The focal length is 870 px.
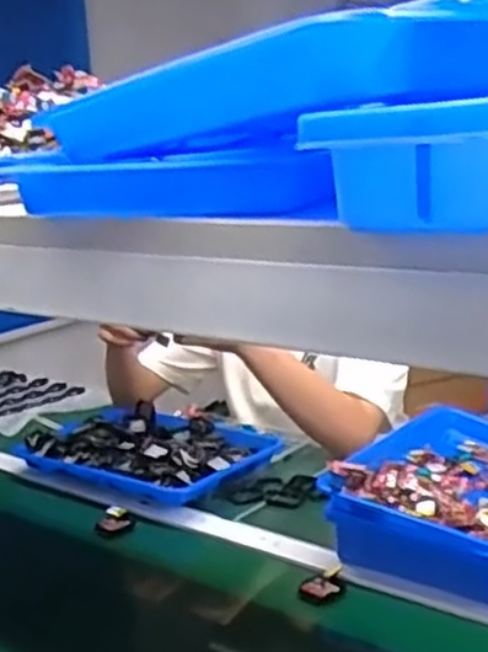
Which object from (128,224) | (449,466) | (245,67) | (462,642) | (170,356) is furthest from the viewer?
(170,356)

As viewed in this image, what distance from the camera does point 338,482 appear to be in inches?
35.90

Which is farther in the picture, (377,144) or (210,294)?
(210,294)

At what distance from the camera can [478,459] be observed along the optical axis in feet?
3.352

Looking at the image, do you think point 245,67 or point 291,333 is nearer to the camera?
point 245,67

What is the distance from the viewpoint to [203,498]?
104.5 cm

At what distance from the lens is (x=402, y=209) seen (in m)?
0.322

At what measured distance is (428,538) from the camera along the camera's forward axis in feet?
2.711

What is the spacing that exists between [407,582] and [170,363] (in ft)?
2.120

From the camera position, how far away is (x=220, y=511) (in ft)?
3.407

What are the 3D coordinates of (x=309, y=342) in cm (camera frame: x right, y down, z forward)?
(3.2, 0.9, 44.2)

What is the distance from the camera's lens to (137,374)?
1368mm

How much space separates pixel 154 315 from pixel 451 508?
1.673 feet

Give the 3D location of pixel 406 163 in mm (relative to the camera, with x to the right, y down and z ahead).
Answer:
(55, -55, 313)

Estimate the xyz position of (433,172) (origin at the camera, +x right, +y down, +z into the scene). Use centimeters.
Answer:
(6.5, -5.1, 31.5)

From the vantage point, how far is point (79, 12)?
245.4 centimetres

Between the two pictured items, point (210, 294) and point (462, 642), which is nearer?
point (210, 294)

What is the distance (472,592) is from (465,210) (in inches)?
23.56

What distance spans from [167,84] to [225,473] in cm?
72.2

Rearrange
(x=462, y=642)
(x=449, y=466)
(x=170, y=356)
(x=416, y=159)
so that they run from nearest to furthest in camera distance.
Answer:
(x=416, y=159) < (x=462, y=642) < (x=449, y=466) < (x=170, y=356)

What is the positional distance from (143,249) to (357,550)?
540 millimetres

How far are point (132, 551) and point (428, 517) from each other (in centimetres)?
39.0

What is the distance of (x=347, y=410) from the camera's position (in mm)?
1185
